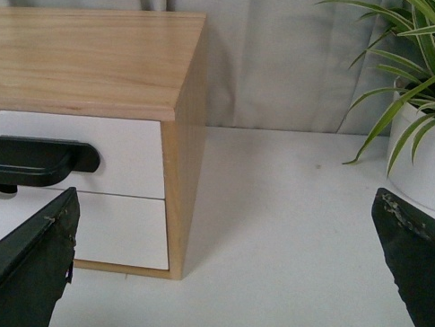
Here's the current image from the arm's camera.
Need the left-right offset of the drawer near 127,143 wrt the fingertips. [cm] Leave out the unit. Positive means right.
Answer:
-5.7
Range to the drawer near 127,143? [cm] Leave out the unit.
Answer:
28.0
